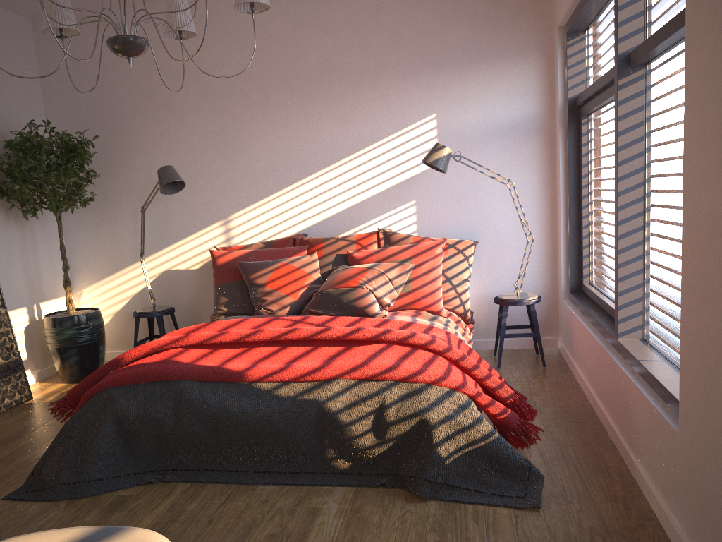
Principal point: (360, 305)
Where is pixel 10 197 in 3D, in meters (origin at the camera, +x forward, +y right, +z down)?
(4.85, -2.72, -0.83)

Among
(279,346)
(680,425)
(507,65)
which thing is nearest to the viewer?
(680,425)

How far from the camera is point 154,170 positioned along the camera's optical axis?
522 centimetres

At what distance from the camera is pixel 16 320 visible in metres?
4.85

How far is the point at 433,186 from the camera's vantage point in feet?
16.0

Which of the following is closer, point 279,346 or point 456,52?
point 279,346

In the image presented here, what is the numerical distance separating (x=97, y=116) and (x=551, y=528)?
15.6 feet

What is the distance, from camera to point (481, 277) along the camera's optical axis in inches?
195

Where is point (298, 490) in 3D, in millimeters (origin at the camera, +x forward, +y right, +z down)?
(2820, -282, 837)

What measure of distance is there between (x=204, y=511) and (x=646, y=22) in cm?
297

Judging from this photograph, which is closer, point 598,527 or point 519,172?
point 598,527

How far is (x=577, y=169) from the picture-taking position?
175 inches

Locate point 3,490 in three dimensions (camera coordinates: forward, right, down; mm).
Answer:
(3053, -1746, 903)

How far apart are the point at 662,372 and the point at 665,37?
1.34m

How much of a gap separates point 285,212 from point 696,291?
3669mm

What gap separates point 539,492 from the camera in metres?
2.59

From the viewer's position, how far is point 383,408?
283cm

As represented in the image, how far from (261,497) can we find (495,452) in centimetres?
105

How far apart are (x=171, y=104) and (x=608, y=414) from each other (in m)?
4.04

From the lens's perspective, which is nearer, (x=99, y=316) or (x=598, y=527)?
(x=598, y=527)

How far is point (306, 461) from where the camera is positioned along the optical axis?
2915mm

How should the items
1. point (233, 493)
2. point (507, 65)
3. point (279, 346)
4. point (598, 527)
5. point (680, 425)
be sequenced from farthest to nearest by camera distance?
point (507, 65) → point (279, 346) → point (233, 493) → point (598, 527) → point (680, 425)

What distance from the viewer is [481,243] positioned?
4898mm
